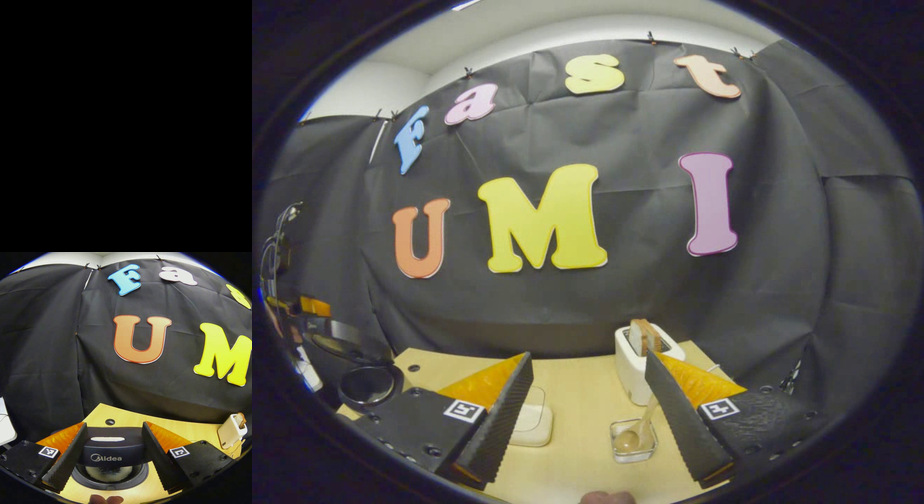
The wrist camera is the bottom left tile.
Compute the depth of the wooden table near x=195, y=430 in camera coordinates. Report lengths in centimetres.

roughly 48.1 centimetres

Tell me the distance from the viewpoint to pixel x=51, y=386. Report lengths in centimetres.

roughly 63.1 centimetres

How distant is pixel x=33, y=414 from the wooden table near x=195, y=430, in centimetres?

roughly 110.6 centimetres

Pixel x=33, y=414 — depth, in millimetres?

roughly 574 millimetres

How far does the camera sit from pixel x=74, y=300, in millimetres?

roughly 544 millimetres

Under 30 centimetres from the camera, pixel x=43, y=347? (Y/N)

N

